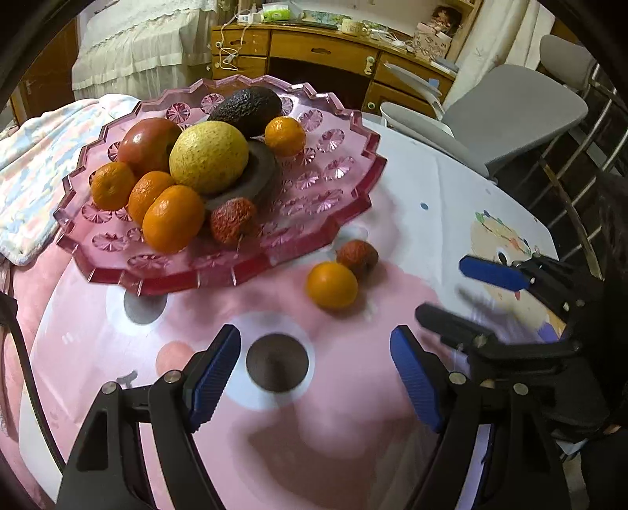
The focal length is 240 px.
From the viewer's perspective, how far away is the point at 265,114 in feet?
0.64

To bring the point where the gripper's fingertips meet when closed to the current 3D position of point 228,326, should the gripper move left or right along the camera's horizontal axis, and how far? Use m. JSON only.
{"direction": "left", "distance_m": 0.041}

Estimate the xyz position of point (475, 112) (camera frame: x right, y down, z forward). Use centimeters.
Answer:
(48.3, -45.9, 48.6)

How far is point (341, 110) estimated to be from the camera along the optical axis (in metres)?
0.20

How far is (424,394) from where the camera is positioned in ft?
0.24

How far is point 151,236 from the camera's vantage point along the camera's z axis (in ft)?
0.40

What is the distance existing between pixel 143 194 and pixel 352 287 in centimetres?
16.4

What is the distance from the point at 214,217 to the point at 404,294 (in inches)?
6.13

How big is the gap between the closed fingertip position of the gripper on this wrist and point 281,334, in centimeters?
3.9

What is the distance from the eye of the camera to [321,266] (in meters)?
0.16

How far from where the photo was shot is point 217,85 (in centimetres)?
21.5

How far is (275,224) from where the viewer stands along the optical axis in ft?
0.56

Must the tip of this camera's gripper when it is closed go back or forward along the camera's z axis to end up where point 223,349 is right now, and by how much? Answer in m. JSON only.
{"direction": "back", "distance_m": 0.036}

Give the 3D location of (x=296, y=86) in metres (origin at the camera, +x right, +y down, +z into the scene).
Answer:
(-0.019, -0.204, 0.219)

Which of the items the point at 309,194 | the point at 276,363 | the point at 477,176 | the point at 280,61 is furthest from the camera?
the point at 280,61

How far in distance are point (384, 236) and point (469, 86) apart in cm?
84.4

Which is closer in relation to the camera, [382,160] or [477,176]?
[382,160]

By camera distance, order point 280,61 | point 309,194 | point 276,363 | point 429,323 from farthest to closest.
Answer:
point 280,61, point 309,194, point 276,363, point 429,323

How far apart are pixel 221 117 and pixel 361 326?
0.22 meters

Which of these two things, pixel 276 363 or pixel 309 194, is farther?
pixel 309 194

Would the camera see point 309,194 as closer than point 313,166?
Yes

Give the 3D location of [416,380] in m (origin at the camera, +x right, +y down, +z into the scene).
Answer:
(0.041, 0.045, 0.082)

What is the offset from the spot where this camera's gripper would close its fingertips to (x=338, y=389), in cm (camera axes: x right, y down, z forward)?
(1.7, 4.8, 1.7)

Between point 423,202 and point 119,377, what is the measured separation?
1.106 feet

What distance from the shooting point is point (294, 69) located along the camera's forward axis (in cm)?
101.5

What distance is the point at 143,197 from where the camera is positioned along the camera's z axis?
13.7cm

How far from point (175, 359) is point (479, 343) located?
18.4 cm
